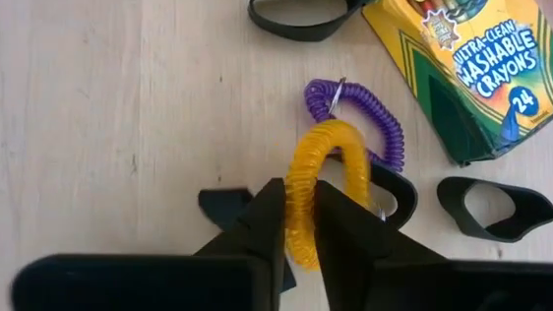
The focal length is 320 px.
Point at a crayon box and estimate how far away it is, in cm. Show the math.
Pixel: (480, 50)
Endpoints: (405, 79), (533, 0)
Span in the image = sqrt((533 - 405)**2 + (79 - 0)**2) = 150 px
Real span ~ 7.6 cm
Distance = focal length * real span / span in the image = 320 * 7.6 / 150 = 16.2 cm
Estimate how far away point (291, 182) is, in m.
0.103
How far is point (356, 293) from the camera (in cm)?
6.6
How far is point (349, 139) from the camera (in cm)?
11.9
